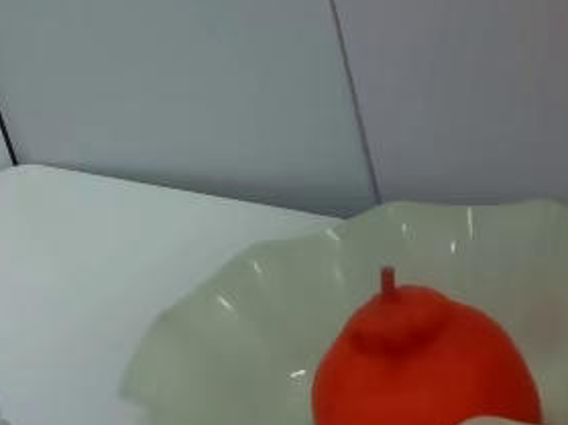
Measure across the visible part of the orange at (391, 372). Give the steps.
Real size ≈ 7.8 cm
Endpoints: (312, 403), (504, 330)
Apparent size = √((504 − 312)² + (403 − 330)²) = 205 px
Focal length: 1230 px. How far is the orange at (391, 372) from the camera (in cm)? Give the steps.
Depth = focal length × real size / apparent size = 1230 × 7.8 / 205 = 46.8 cm
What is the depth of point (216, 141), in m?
0.844
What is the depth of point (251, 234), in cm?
76.4
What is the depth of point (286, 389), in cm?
55.6
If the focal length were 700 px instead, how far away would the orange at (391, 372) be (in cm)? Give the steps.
Depth = focal length × real size / apparent size = 700 × 7.8 / 205 = 26.6 cm
